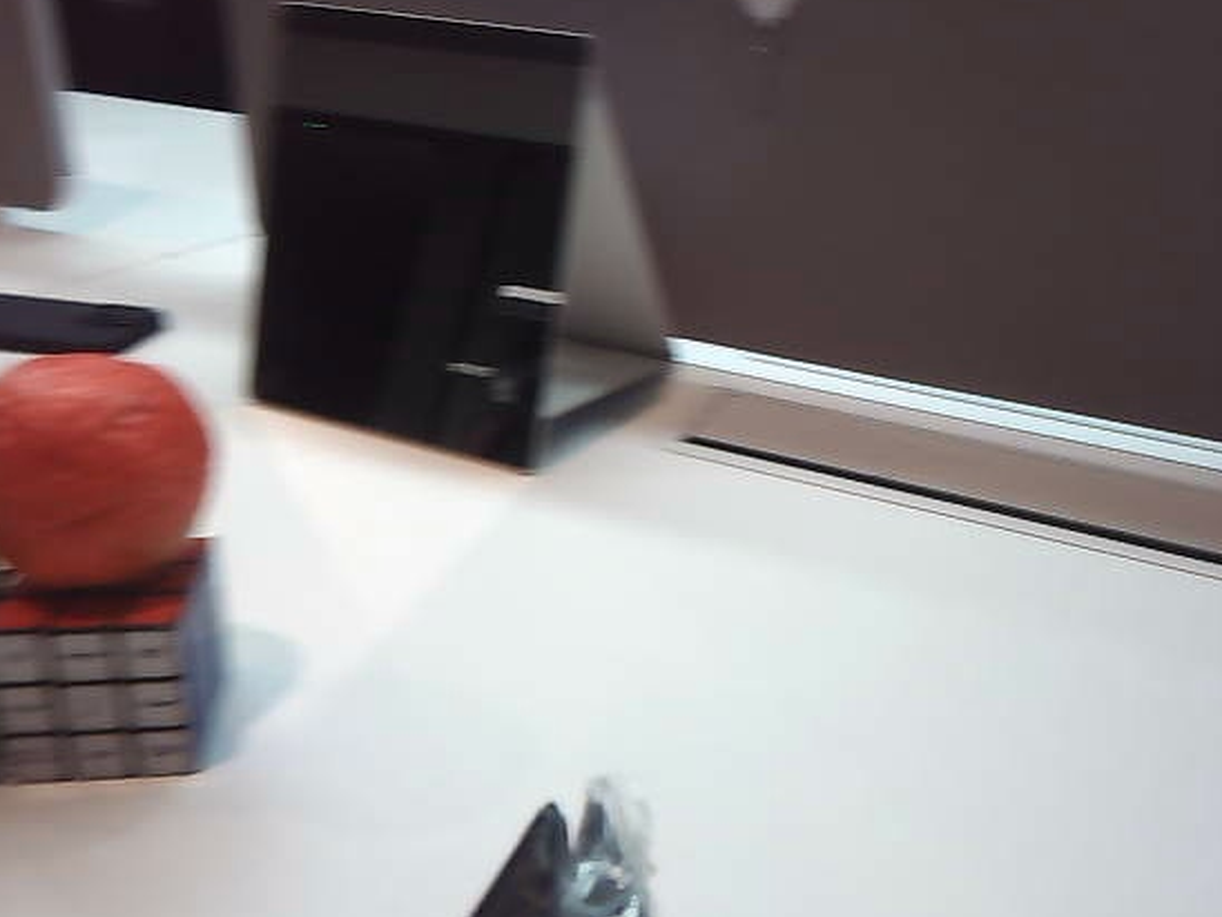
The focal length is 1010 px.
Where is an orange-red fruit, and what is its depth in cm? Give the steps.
Position in the image: (83, 467)
Edges: (76, 355), (92, 582)
Span in pixels = sqrt((92 - 76)^2 + (582 - 355)^2) = 228 px
Real span ≈ 6.9 cm
Distance = focal length * real span / span in pixels = 1010 * 6.9 / 228 = 30.6 cm
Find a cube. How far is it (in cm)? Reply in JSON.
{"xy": [88, 681], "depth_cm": 30.9}
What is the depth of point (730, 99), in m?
0.659
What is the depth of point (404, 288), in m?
0.572
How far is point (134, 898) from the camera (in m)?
0.288
